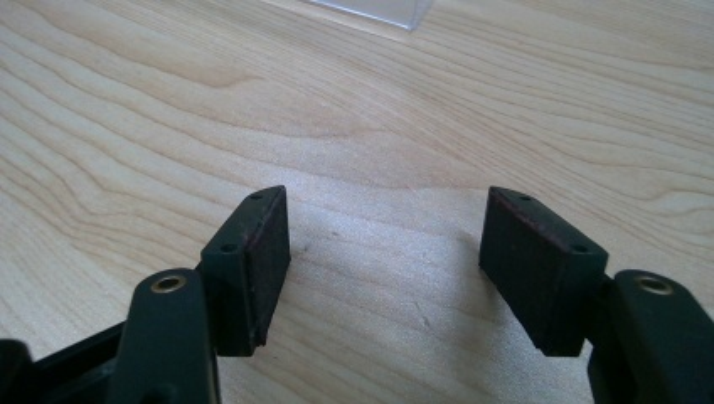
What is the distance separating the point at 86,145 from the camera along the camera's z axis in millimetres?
127

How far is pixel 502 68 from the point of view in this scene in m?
0.148

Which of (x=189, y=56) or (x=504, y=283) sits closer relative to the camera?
(x=504, y=283)

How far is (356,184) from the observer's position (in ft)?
0.396

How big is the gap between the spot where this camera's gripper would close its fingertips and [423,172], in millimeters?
24

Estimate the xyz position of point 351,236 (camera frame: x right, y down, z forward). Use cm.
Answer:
(-0.2, 1.1, 11.2)

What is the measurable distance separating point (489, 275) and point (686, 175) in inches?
3.27

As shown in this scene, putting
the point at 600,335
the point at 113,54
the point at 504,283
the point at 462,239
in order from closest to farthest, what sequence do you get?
the point at 600,335, the point at 504,283, the point at 462,239, the point at 113,54

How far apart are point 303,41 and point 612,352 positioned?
146 mm

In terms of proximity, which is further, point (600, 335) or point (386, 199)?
point (386, 199)

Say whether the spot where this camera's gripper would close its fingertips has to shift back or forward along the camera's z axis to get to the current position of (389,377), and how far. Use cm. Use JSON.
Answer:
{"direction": "back", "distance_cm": 1.9}

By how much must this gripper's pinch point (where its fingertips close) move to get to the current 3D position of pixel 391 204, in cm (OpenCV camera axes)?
(0.2, -0.6, 0.5)

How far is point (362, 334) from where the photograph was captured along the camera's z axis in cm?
9.8

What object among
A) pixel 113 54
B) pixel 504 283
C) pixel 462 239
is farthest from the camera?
pixel 113 54

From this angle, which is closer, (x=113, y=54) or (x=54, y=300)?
(x=54, y=300)

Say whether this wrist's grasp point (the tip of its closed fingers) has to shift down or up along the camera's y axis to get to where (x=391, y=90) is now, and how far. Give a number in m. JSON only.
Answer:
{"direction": "up", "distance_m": 0.050}

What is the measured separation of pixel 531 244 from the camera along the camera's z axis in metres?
0.074

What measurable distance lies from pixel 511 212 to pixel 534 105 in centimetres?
7.7

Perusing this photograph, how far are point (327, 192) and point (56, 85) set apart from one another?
0.381ft

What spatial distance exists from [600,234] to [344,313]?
8.3 cm

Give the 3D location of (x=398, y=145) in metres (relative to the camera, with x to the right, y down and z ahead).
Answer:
(0.015, -0.020, 0.128)

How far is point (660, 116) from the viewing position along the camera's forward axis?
0.448 ft

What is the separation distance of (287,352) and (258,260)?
1.48 inches

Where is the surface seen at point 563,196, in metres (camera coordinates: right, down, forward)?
(0.068, -0.002, 0.120)

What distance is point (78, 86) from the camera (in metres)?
0.140

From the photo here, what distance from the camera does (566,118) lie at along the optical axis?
0.136 meters

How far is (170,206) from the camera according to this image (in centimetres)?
11.6
